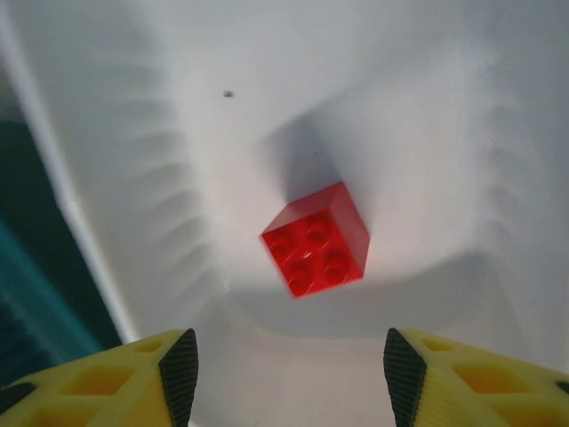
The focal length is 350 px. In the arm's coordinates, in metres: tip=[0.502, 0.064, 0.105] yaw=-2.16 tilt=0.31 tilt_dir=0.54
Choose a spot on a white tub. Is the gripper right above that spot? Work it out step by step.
White tub: at (134, 133)
Spot straight below the gripper: (324, 267)
Error right in the image ≈ -0.089 m
Error up in the image ≈ 0.049 m
Image right, in the arm's axes = (cos(yaw), sin(yaw)) = (cos(-2.16), sin(-2.16)) = (-0.556, -0.831)
Image up, in the arm's axes = (-sin(yaw), cos(yaw)) = (0.831, -0.556)
Move = error right * image right + error up * image up = -0.089 * (-0.556, -0.831) + 0.049 * (0.831, -0.556) = (0.090, 0.047) m
Target = tip + move = (0.502, 0.064) + (0.090, 0.047) = (0.592, 0.111) m
Distance to move = sqrt(0.090^2 + 0.047^2) = 0.102 m
Lined up (within 0.02 m)? 0.102 >= 0.02, so no
